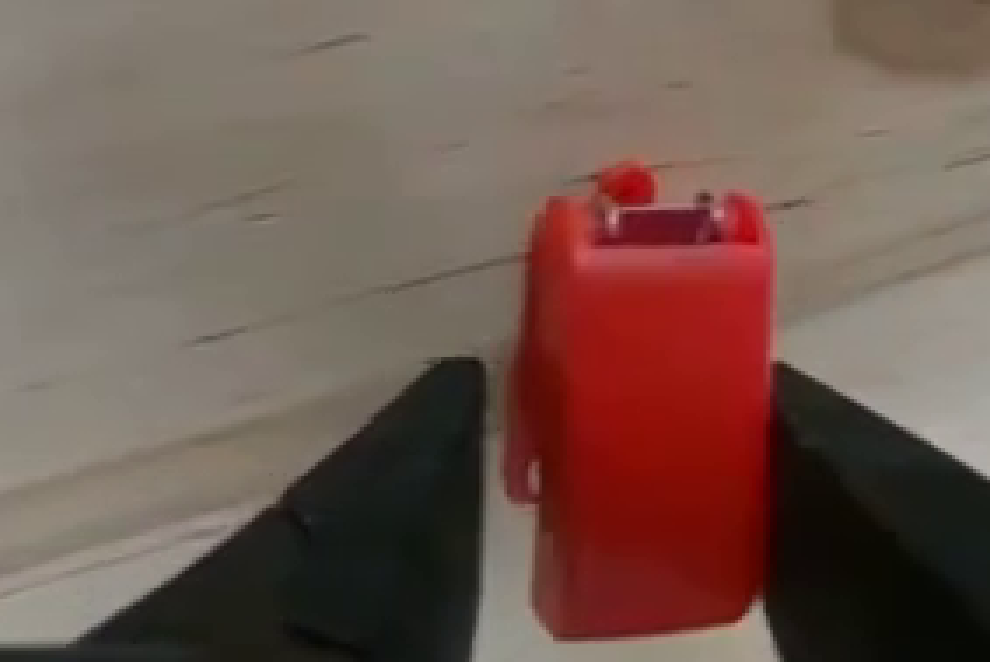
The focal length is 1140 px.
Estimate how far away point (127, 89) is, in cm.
8.4
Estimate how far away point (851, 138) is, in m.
0.100
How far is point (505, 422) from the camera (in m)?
0.106
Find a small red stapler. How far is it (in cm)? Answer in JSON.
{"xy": [645, 404], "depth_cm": 8.8}
